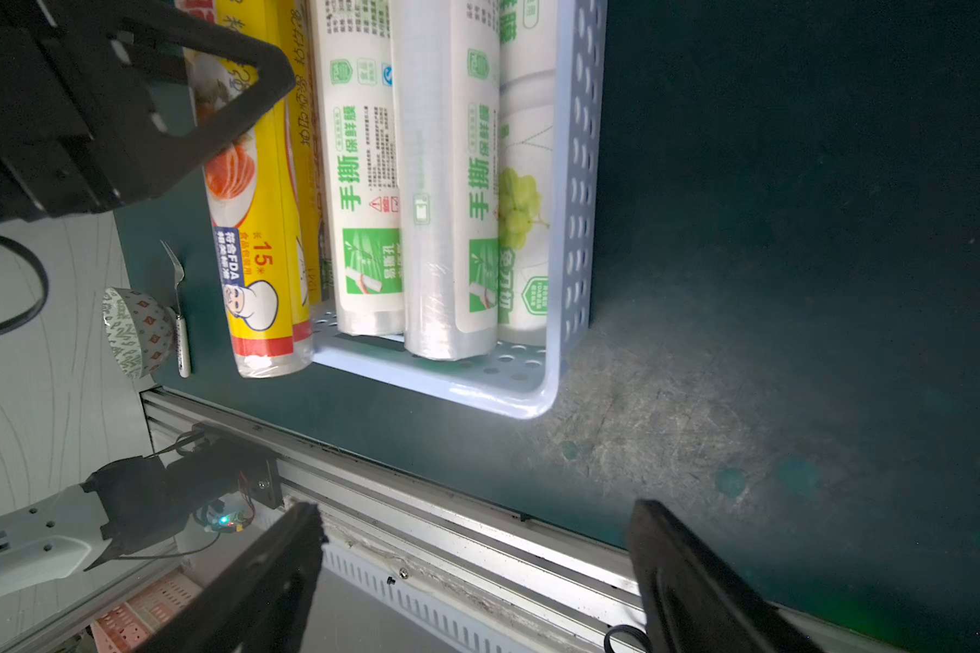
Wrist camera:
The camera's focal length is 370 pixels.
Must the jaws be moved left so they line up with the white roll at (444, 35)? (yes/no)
Yes.

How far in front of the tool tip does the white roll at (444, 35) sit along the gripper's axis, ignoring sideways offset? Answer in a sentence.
The approach-axis offset between the TCP and the white roll at (444, 35) is 11.3 cm.

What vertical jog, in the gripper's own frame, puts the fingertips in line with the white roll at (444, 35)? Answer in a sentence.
In the gripper frame, the white roll at (444, 35)'s up/down displacement from the approach line is 11.7 cm up.

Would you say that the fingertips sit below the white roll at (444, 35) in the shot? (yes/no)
Yes.

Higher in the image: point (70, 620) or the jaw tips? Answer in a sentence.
The jaw tips are higher in the image.

